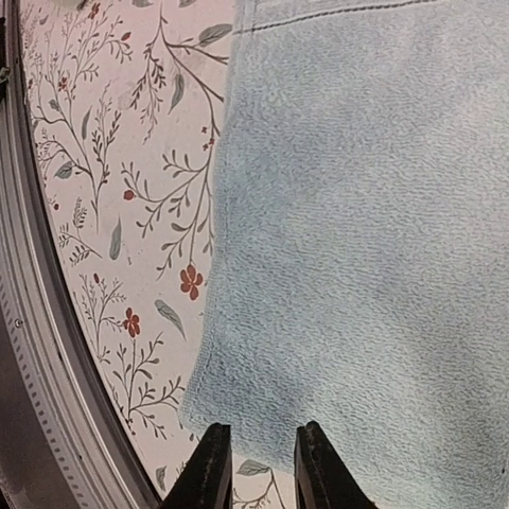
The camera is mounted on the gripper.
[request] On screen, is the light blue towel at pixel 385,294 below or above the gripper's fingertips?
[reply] above
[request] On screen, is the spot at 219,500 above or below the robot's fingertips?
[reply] below
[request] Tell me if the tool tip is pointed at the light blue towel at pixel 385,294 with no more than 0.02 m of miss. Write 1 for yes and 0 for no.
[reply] 0
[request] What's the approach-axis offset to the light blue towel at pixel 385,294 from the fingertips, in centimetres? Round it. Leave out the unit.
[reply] 5
